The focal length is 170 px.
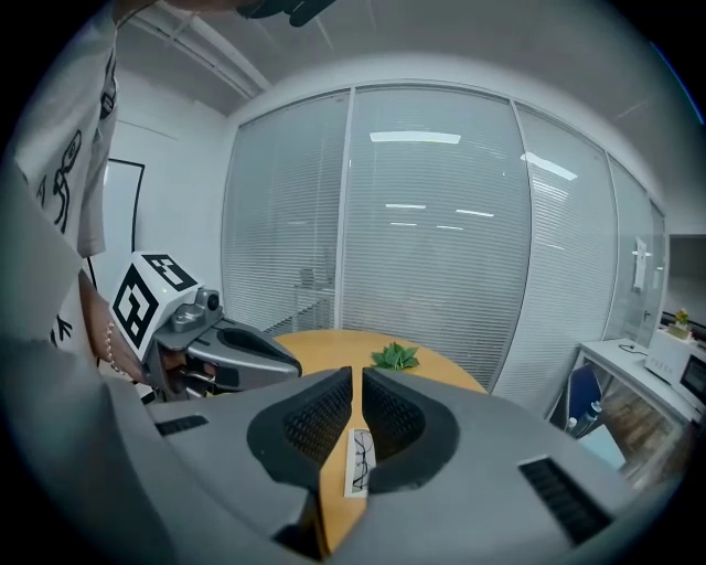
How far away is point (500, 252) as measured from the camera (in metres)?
0.771

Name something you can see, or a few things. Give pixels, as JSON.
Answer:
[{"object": "case", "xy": [357, 461]}]

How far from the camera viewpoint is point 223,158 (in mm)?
1185

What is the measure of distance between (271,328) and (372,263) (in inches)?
37.88

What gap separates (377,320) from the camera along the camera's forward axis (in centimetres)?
102.4

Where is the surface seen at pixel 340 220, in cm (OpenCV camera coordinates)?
(-8.5, -39.1, 98.9)

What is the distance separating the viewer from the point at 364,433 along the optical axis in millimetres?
345

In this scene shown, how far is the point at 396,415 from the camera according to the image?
6.9 centimetres

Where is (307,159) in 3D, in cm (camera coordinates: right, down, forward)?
(-33.0, -87.5, 99.3)

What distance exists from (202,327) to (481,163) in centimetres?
133.3

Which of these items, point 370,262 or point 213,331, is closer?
point 213,331

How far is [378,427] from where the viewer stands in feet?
0.266

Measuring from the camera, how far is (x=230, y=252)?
1294 mm

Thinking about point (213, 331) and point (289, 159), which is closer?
point (213, 331)

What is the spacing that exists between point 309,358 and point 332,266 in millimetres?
574

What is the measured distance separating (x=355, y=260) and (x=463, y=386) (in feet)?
2.766

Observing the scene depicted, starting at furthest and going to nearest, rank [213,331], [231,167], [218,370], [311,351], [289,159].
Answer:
[231,167] > [289,159] > [311,351] > [213,331] > [218,370]

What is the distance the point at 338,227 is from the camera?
1.005 m
